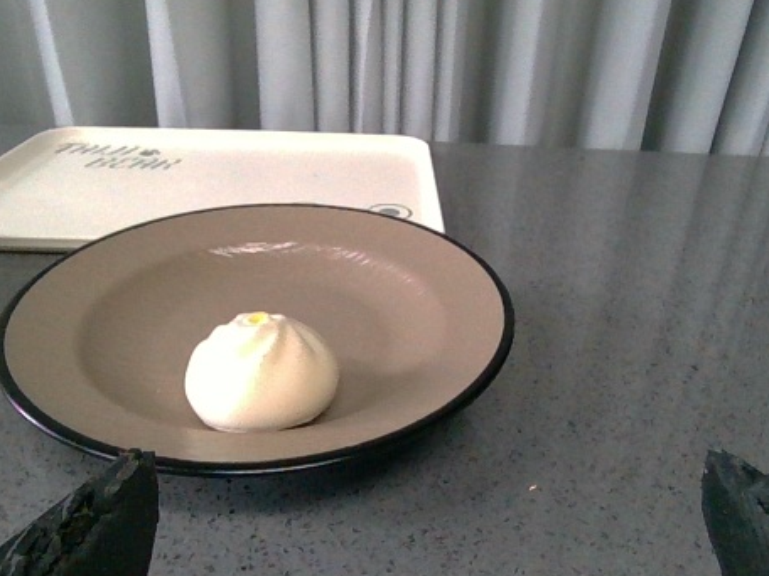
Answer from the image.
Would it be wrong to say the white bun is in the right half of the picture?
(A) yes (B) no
A
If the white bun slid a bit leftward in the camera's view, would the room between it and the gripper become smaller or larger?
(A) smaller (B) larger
B
